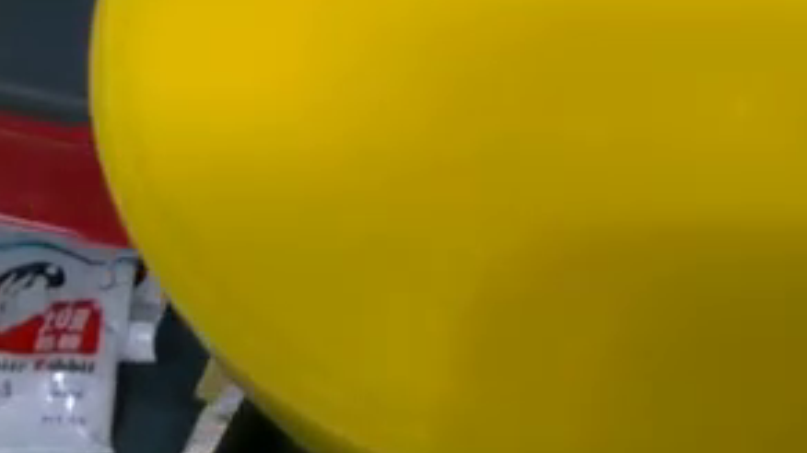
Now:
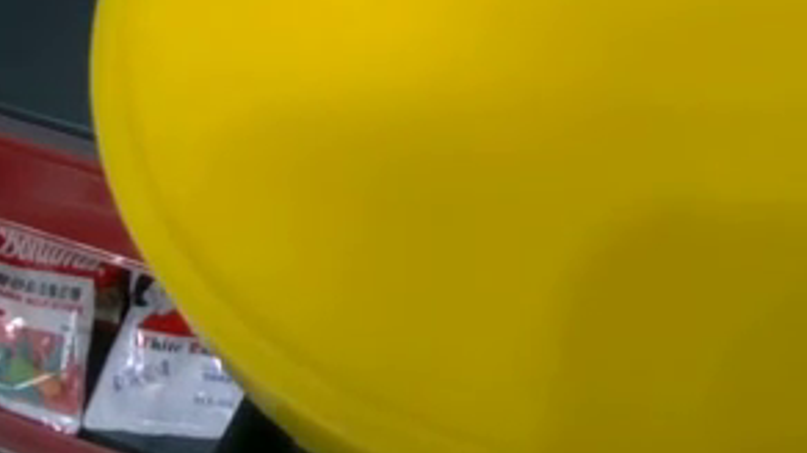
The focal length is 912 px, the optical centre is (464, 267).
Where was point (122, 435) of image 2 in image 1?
out of view
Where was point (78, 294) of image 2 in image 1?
out of view
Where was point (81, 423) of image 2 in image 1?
out of view
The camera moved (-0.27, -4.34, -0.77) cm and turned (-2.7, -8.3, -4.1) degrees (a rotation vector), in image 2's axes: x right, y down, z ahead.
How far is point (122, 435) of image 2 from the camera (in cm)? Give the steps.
Same point in image 1: out of view, so can't triangulate
Depth ~ 69.7 cm
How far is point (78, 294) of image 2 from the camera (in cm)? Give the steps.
Same point in image 1: out of view, so can't triangulate
Depth ~ 72.0 cm
